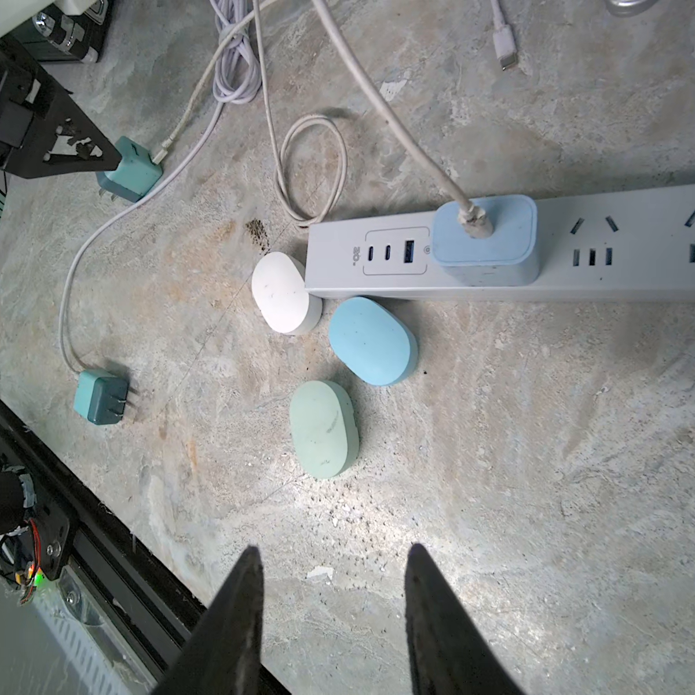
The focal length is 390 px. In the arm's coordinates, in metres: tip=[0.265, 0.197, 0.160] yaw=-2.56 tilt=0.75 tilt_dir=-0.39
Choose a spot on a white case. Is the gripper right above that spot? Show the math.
White case: at (284, 292)
Going straight down, the gripper lands at: (451, 468)
Gap right in the image ~ -0.101 m
Gap up in the image ~ 0.106 m
Image right, in the arm's axes = (cos(yaw), sin(yaw)) = (cos(-2.56), sin(-2.56)) = (-0.836, -0.549)
Image up, in the arm's axes = (-sin(yaw), cos(yaw)) = (0.549, -0.836)
Move = gap right * image right + gap up * image up = -0.101 * (-0.836, -0.549) + 0.106 * (0.549, -0.836) = (0.143, -0.033) m
New position = tip + move = (0.265, 0.197) + (0.143, -0.033) = (0.408, 0.164) m
Length of the move = sqrt(0.143**2 + (-0.033)**2) = 0.147 m
Lined up (within 0.02 m)? 0.147 >= 0.02, so no
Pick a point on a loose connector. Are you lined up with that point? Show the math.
Loose connector: at (506, 51)
Going straight down, the gripper lands at: (451, 468)
Gap right in the image ~ 0.043 m
Gap up in the image ~ 0.234 m
Image right, in the arm's axes = (cos(yaw), sin(yaw)) = (cos(-2.56), sin(-2.56)) = (-0.836, -0.549)
Image up, in the arm's axes = (-sin(yaw), cos(yaw)) = (0.549, -0.836)
Move = gap right * image right + gap up * image up = 0.043 * (-0.836, -0.549) + 0.234 * (0.549, -0.836) = (0.093, -0.219) m
New position = tip + move = (0.265, 0.197) + (0.093, -0.219) = (0.358, -0.022) m
Length of the move = sqrt(0.093**2 + (-0.219)**2) = 0.238 m
Lined up (within 0.02 m)? 0.238 >= 0.02, so no
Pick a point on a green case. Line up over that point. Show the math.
Green case: at (325, 429)
Going straight down, the gripper lands at: (451, 468)
Gap right in the image ~ -0.071 m
Gap up in the image ~ 0.020 m
Image right, in the arm's axes = (cos(yaw), sin(yaw)) = (cos(-2.56), sin(-2.56)) = (-0.836, -0.549)
Image up, in the arm's axes = (-sin(yaw), cos(yaw)) = (0.549, -0.836)
Move = gap right * image right + gap up * image up = -0.071 * (-0.836, -0.549) + 0.020 * (0.549, -0.836) = (0.070, 0.022) m
New position = tip + move = (0.265, 0.197) + (0.070, 0.022) = (0.335, 0.219) m
Length of the move = sqrt(0.070**2 + 0.022**2) = 0.073 m
Lined up already (within 0.02 m)? 0.073 >= 0.02, so no
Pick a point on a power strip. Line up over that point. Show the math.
Power strip: at (661, 253)
Going straight down, the gripper lands at: (451, 468)
Gap right in the image ~ 0.099 m
Gap up in the image ~ 0.098 m
Image right, in the arm's axes = (cos(yaw), sin(yaw)) = (cos(-2.56), sin(-2.56)) = (-0.836, -0.549)
Image up, in the arm's axes = (-sin(yaw), cos(yaw)) = (0.549, -0.836)
Move = gap right * image right + gap up * image up = 0.099 * (-0.836, -0.549) + 0.098 * (0.549, -0.836) = (-0.029, -0.136) m
New position = tip + move = (0.265, 0.197) + (-0.029, -0.136) = (0.236, 0.061) m
Length of the move = sqrt((-0.029)**2 + (-0.136)**2) = 0.139 m
Lined up already (within 0.02 m)? 0.139 >= 0.02, so no
